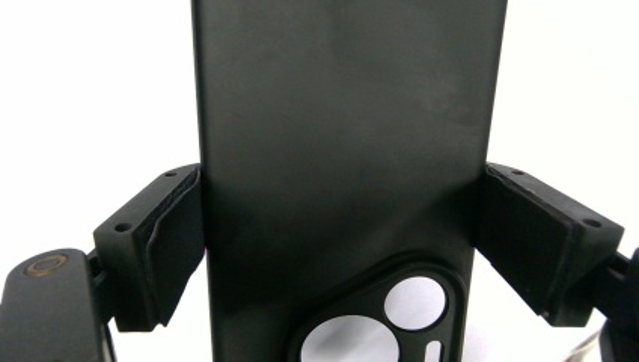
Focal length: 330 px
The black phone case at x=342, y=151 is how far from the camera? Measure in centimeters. 7.7
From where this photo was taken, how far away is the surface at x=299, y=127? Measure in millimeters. 76
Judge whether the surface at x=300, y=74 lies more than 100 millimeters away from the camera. no
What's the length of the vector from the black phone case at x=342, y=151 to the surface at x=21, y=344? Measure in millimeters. 64
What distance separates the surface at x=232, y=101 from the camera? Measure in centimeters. 7.5
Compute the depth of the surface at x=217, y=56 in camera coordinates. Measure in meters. 0.073
